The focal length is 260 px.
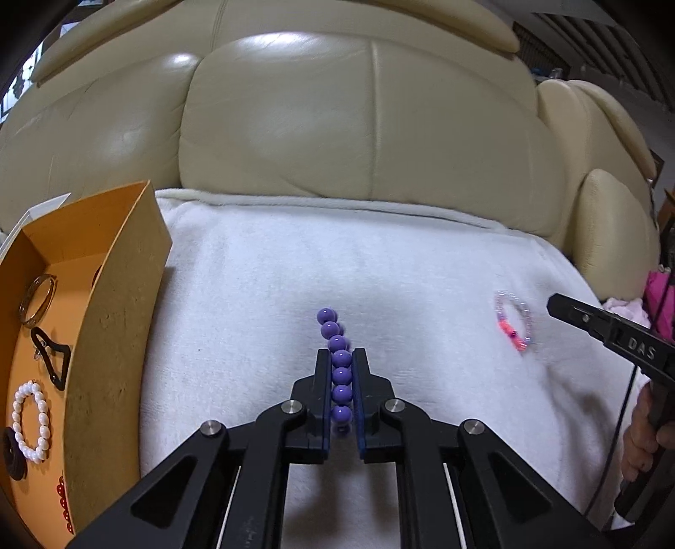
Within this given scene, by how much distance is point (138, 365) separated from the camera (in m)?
0.11

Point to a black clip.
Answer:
(53,357)

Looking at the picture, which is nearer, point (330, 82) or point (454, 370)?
point (454, 370)

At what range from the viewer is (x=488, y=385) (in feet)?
0.48

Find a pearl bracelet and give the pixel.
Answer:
(30, 422)

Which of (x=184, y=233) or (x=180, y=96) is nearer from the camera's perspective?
(x=184, y=233)

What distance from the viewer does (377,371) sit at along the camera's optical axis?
14.6cm

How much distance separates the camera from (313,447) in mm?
68

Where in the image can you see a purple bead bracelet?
(336, 342)

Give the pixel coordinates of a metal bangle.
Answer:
(37, 300)

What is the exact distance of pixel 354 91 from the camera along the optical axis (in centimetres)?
23.1

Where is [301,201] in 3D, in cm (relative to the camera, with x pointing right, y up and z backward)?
(-3.8, 9.6, -26.9)

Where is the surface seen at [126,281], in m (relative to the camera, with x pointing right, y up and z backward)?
(-0.118, 0.004, -0.110)

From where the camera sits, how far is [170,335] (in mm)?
141

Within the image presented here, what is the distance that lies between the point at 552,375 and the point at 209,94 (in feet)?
1.59

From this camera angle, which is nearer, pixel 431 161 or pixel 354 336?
pixel 354 336

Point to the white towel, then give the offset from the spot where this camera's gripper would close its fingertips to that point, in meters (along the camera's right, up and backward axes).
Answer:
(261, 295), offset (-0.051, 0.031, -0.044)

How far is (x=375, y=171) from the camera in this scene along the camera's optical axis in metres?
0.26

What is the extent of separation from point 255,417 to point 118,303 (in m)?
0.10

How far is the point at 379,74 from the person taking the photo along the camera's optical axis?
0.23 meters

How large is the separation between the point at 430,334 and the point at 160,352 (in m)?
0.18

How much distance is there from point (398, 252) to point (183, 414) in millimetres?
210

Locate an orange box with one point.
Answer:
(113, 321)
